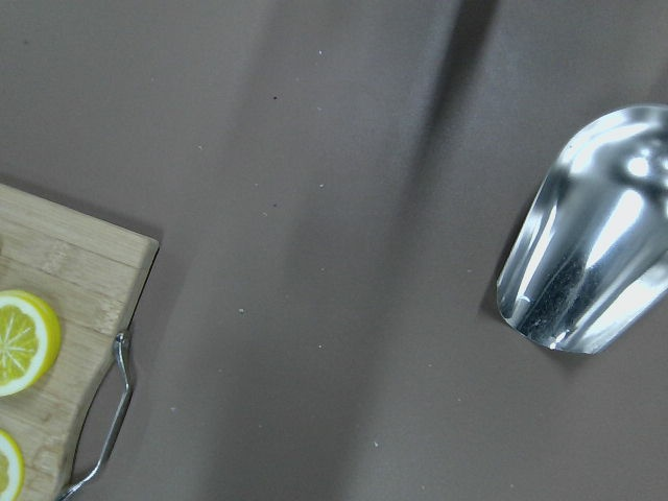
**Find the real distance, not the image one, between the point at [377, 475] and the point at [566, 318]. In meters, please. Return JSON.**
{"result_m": 0.148}

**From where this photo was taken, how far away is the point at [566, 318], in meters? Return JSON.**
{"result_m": 0.284}

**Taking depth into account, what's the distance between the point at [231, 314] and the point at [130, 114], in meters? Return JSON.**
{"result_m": 0.155}

